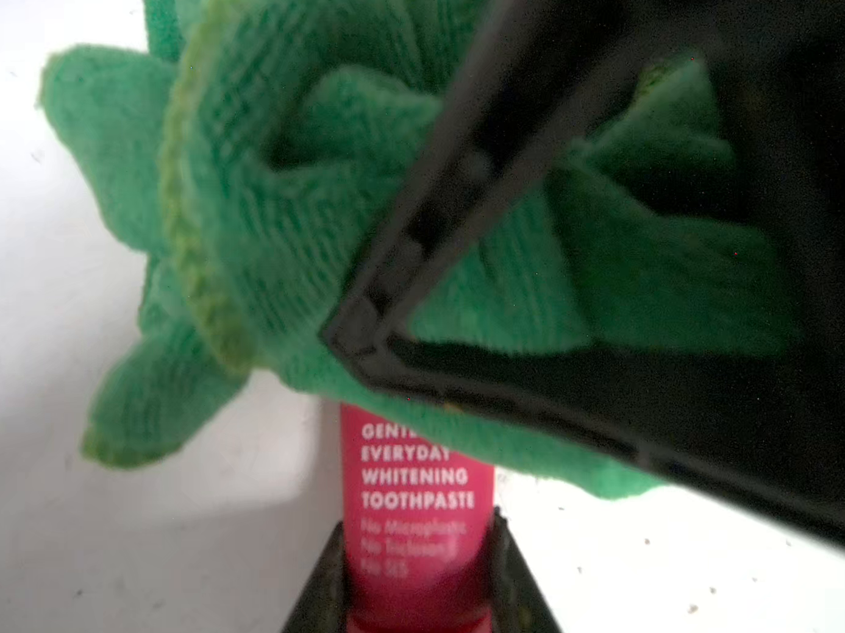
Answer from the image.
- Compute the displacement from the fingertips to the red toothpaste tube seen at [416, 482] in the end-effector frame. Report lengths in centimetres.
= right: 0.1, up: 2.1, back: 0.4
